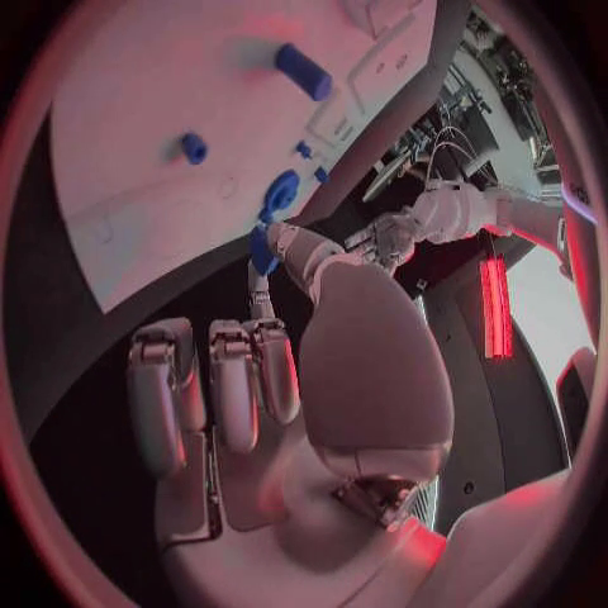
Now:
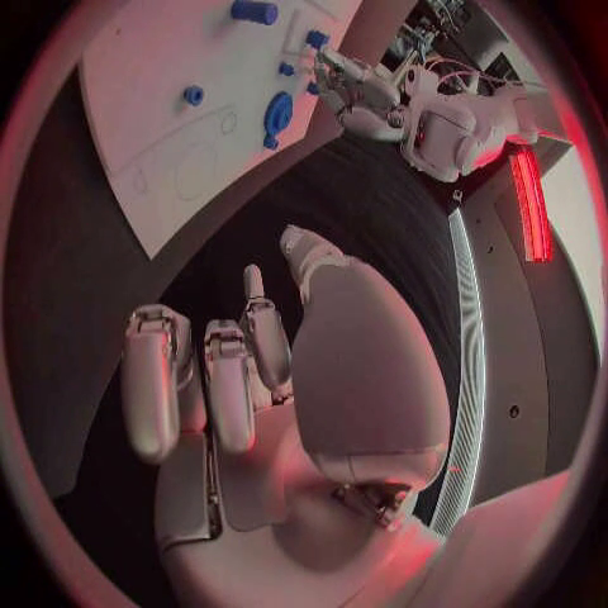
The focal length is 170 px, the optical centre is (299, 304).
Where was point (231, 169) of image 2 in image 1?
[218, 235]
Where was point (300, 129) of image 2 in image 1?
[297, 211]
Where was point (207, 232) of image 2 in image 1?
[177, 290]
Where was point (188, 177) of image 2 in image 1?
[167, 235]
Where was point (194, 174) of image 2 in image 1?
[175, 232]
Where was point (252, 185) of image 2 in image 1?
[236, 252]
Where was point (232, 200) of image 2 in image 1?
[211, 263]
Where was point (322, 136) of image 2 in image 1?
[313, 216]
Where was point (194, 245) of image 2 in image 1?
[160, 301]
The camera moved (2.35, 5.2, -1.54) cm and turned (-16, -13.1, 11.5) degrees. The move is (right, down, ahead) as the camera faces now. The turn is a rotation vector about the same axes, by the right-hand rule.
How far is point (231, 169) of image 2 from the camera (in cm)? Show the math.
In image 1: (218, 235)
Lens distortion: too large to triangulate
Depth by eye ~ 21.3 cm
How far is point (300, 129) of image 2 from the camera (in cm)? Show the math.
In image 1: (297, 211)
Lens distortion: too large to triangulate
Depth by eye ~ 30.5 cm
